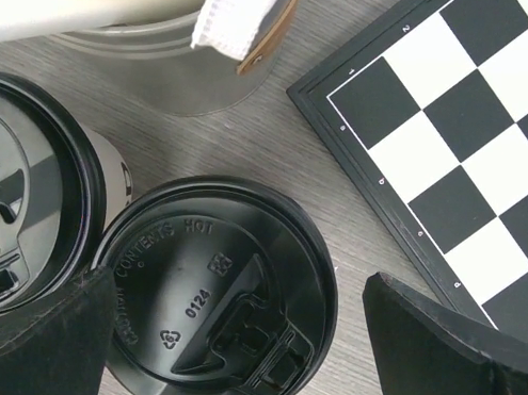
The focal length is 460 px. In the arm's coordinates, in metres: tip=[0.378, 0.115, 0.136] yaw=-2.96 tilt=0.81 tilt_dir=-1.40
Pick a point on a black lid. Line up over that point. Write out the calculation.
Black lid: at (214, 251)
Going straight down, the gripper lands at: (238, 277)
Offset right in the picture ~ -0.009 m
Offset up in the picture ~ 0.009 m
Picture right, in the arm's axes = (cos(yaw), sin(yaw)) = (cos(-2.96), sin(-2.96)) = (-0.984, -0.181)
Picture up, in the arm's axes = (-sin(yaw), cos(yaw)) = (0.181, -0.984)
Move = offset right * picture right + offset up * picture up = -0.009 * (-0.984, -0.181) + 0.009 * (0.181, -0.984) = (0.010, -0.007) m
New position = tip + move = (0.378, 0.115) + (0.010, -0.007) = (0.388, 0.108) m
Length of the move = sqrt(0.010**2 + (-0.007)**2) = 0.012 m
Lined up before moving (within 0.02 m)? 0.012 < 0.02, so yes
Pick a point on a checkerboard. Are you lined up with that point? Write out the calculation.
Checkerboard: at (504, 111)
Going straight down, the gripper lands at: (238, 277)
Offset right in the picture ~ 0.142 m
Offset up in the picture ~ 0.074 m
Picture right, in the arm's axes = (cos(yaw), sin(yaw)) = (cos(-2.96), sin(-2.96)) = (-0.984, -0.181)
Picture up, in the arm's axes = (-sin(yaw), cos(yaw)) = (0.181, -0.984)
Move = offset right * picture right + offset up * picture up = 0.142 * (-0.984, -0.181) + 0.074 * (0.181, -0.984) = (-0.126, -0.099) m
New position = tip + move = (0.378, 0.115) + (-0.126, -0.099) = (0.252, 0.016) m
Length of the move = sqrt((-0.126)**2 + (-0.099)**2) = 0.160 m
Lined up (within 0.02 m)? 0.160 >= 0.02, so no
